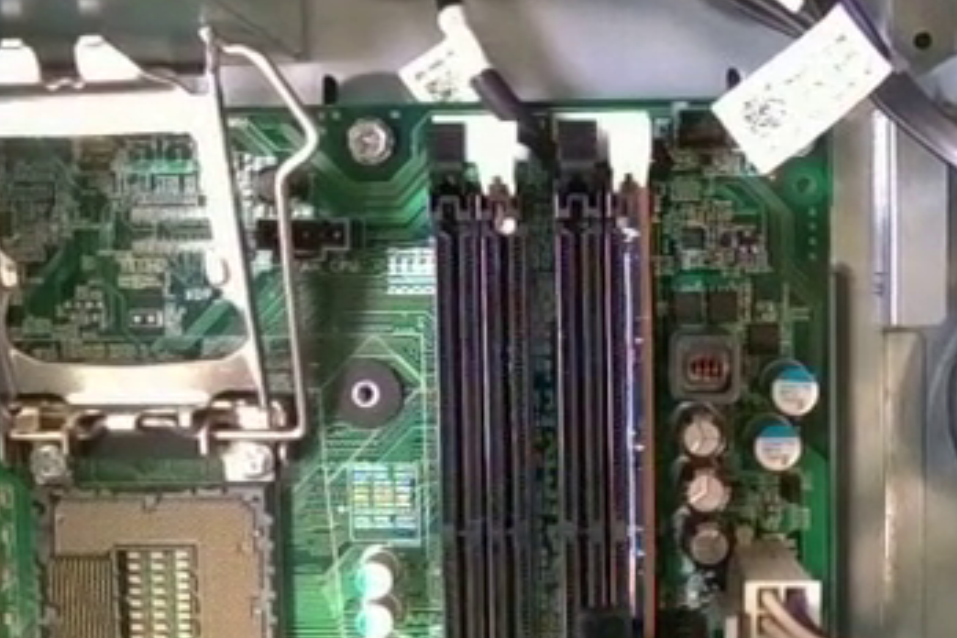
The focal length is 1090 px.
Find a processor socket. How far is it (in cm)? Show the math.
Location: (141, 595)
Edge pixels: (48, 609), (268, 609)
Apparent size = 268 − 48 = 220 px
Actual size ≈ 3.9 cm
Depth = focal length × actual size / apparent size = 1090 × 3.9 / 220 = 19.3 cm
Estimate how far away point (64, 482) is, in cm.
18.8
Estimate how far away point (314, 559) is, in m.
0.190
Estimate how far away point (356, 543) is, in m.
0.190
